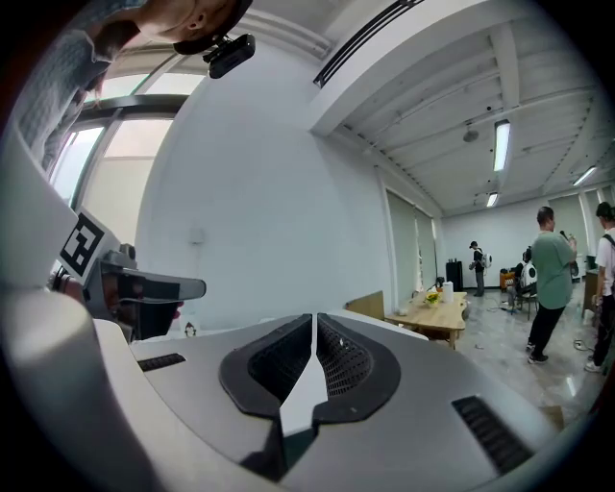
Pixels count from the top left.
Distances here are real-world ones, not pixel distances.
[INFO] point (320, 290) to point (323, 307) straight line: 13.2 centimetres
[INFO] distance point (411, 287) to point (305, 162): 272.4 centimetres
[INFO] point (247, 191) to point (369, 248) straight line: 123.7 centimetres
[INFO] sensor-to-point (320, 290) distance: 107.0 centimetres
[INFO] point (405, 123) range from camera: 122.5 centimetres
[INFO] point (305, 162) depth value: 116.3 centimetres
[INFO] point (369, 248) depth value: 145.3 centimetres
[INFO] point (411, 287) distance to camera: 234.9 centimetres
